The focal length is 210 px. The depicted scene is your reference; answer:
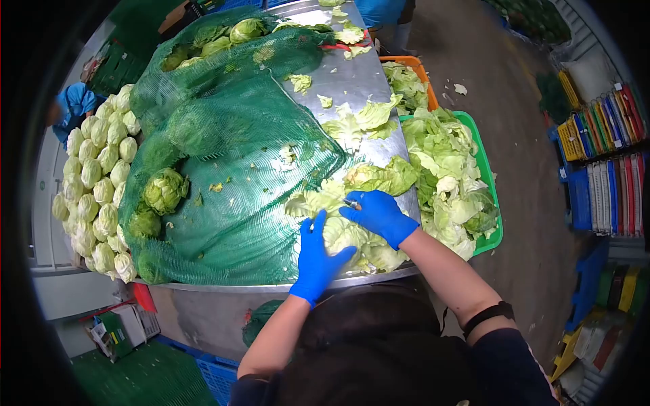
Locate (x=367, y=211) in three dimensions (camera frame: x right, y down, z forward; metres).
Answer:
(0.045, 0.012, 0.381)

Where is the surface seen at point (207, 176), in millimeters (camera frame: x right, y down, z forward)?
(-414, -89, 541)

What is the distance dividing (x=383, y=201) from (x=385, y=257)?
184 mm

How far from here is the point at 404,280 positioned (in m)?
0.447

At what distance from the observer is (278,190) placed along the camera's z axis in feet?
1.736

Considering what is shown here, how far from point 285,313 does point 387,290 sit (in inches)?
8.52

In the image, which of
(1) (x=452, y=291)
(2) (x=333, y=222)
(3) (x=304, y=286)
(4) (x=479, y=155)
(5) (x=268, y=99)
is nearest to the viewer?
(1) (x=452, y=291)

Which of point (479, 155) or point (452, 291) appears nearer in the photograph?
point (452, 291)

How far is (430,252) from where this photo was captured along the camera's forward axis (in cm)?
31.8

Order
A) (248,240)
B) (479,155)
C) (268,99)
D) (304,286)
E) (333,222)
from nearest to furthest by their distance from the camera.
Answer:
(304,286)
(333,222)
(268,99)
(248,240)
(479,155)

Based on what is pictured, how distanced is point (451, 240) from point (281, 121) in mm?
646

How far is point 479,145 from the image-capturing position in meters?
0.760

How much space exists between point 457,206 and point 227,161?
81.2 cm

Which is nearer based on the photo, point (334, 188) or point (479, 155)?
point (334, 188)

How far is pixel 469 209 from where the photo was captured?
677mm

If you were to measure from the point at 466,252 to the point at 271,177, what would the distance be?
698 mm

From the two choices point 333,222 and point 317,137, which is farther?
point 317,137

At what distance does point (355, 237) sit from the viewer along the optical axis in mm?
408

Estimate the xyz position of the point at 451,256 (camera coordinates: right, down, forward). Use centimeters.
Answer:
(17.9, 8.5, 30.4)

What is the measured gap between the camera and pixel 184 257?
45.5cm

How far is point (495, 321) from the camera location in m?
0.197

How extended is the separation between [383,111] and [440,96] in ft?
4.714

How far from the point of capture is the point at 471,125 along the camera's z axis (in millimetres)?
775
